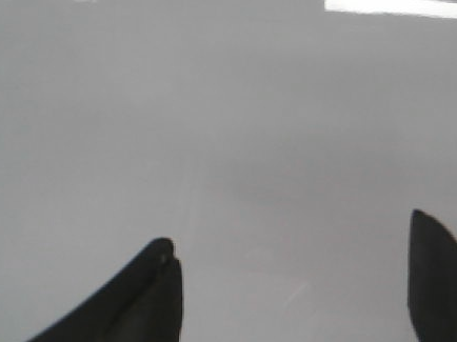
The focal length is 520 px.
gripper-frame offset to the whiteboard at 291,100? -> 0.2 cm to the left, 4.0 cm down, 25.8 cm forward.
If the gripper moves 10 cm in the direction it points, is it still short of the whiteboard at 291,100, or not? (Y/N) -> Y.
